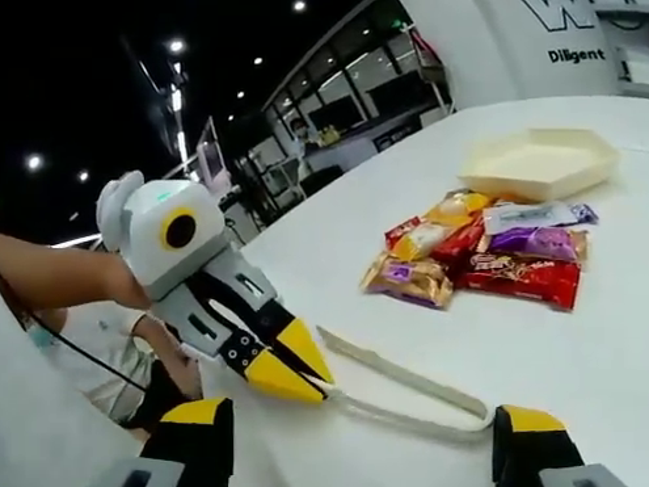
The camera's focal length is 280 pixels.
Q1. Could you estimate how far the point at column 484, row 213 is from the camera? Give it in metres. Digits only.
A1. 0.224

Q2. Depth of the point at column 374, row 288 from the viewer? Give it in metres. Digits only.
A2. 0.239

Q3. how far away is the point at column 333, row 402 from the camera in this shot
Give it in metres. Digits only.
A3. 0.159

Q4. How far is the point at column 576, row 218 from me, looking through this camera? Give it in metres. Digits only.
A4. 0.155

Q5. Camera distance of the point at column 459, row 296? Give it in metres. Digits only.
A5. 0.180

